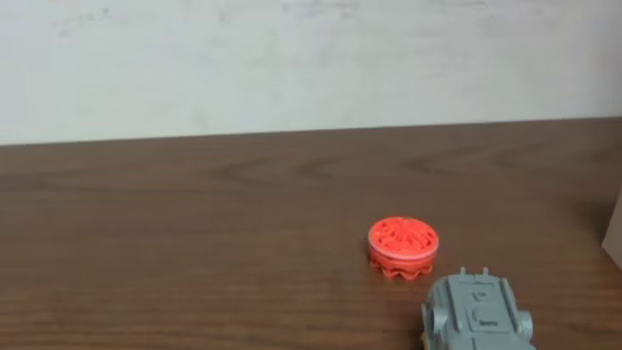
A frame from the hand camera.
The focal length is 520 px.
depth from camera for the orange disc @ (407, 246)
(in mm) 383 mm
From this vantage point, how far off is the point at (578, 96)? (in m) 0.636 m
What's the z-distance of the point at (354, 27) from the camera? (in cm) 57.3 cm
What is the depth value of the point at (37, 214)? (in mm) 462 mm
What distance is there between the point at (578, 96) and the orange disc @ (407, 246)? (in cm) 38.2 cm
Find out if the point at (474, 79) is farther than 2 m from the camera no
